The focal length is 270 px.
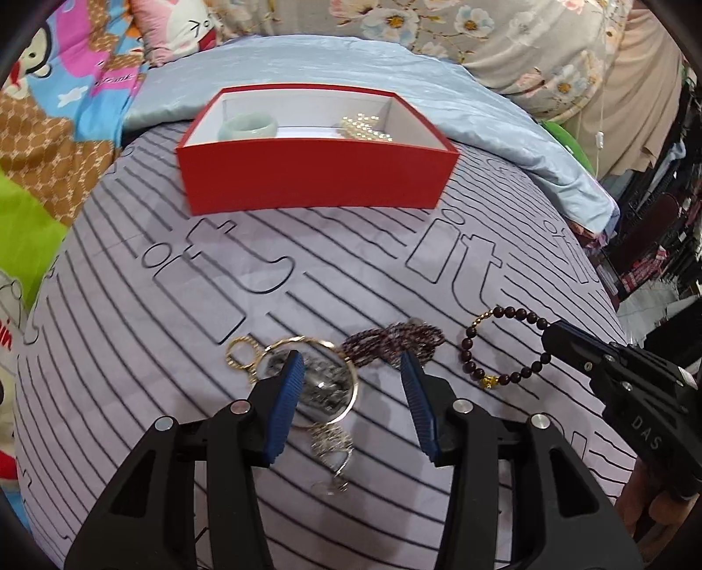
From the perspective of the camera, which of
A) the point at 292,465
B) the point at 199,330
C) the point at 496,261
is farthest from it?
the point at 496,261

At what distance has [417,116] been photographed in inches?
10.05

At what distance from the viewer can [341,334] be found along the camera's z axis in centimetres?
16.6

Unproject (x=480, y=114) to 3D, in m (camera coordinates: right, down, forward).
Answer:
(0.292, -0.385, 0.468)

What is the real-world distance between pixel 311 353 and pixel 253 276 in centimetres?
6.6

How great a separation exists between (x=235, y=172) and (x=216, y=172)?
1.4cm

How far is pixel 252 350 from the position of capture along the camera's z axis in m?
0.150

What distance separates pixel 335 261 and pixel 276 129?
0.675ft

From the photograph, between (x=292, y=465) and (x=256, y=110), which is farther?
(x=256, y=110)

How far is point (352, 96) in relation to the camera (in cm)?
29.1

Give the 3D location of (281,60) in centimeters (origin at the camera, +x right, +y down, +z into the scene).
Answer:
(-16.3, -52.0, 44.9)

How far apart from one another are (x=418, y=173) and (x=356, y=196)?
2.25 inches

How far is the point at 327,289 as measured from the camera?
181 millimetres

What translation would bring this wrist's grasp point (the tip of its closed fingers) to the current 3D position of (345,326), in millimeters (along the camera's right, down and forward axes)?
(-3, -9, 39)

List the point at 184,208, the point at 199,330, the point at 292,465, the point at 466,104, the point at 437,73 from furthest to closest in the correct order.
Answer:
the point at 437,73, the point at 466,104, the point at 184,208, the point at 199,330, the point at 292,465

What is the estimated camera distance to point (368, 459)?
0.126m

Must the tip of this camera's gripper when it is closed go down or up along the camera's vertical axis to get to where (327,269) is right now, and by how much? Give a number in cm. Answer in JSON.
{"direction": "up", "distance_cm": 4.5}

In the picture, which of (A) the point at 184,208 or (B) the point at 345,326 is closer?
(B) the point at 345,326

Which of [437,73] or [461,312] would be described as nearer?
[461,312]

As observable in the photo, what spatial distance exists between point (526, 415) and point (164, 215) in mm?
335

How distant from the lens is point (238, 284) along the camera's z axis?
170mm

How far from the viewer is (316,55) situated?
0.538 metres

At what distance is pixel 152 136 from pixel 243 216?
261 mm

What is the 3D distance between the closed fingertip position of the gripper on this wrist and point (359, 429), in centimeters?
4.7

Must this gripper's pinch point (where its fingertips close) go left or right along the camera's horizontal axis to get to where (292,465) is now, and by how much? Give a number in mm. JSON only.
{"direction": "left", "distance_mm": 31}

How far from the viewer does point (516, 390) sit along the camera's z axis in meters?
0.161

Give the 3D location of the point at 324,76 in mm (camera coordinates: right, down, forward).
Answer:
(-49, -390, 391)
